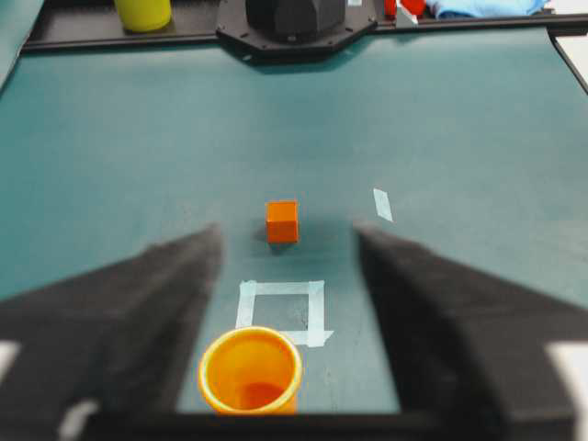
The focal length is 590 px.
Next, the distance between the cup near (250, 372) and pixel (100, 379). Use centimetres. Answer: 27.3 cm
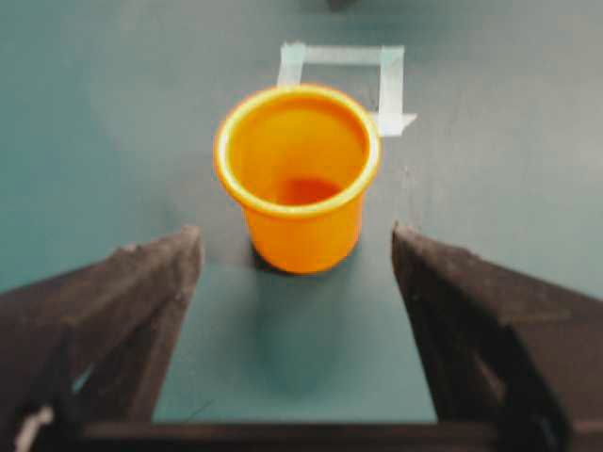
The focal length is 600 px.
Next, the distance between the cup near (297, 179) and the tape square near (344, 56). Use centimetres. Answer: 9.4 cm
